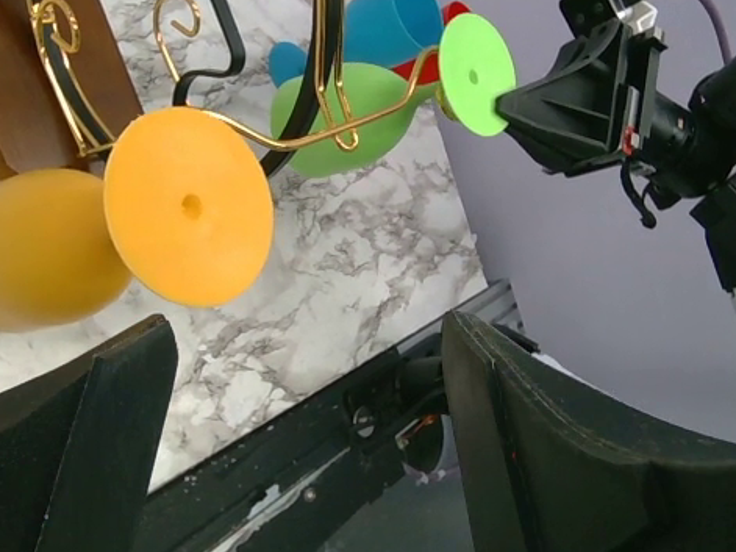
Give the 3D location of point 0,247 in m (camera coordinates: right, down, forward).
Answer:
(-0.166, -0.013, 0.266)

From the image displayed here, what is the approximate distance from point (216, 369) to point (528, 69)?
58.2 centimetres

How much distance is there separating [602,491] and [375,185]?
0.683 metres

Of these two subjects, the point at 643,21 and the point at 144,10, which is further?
the point at 144,10

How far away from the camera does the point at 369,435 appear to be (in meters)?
0.640

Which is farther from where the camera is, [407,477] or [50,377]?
[407,477]

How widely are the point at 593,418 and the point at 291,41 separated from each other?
0.649 meters

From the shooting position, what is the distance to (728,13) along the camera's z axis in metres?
0.670

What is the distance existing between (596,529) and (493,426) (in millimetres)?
40

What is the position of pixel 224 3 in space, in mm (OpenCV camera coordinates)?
(-77, -146, 318)

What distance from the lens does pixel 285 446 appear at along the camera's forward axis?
558 millimetres

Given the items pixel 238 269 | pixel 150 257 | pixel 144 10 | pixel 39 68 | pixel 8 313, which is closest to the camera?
pixel 150 257

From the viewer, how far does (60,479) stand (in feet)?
0.277

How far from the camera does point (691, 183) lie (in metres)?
0.460

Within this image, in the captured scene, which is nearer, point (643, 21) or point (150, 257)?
point (150, 257)

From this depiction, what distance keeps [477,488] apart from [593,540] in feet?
0.171

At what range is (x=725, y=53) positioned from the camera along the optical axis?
0.528m

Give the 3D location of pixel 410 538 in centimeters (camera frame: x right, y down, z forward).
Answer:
(4.4, 27.8, 66.3)

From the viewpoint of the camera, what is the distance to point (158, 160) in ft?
0.707

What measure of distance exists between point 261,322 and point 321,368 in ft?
0.281

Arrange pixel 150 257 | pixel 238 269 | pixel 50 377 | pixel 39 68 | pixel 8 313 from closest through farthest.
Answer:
pixel 50 377
pixel 150 257
pixel 238 269
pixel 8 313
pixel 39 68

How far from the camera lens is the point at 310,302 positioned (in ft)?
2.017

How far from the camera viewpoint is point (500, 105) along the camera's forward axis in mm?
379
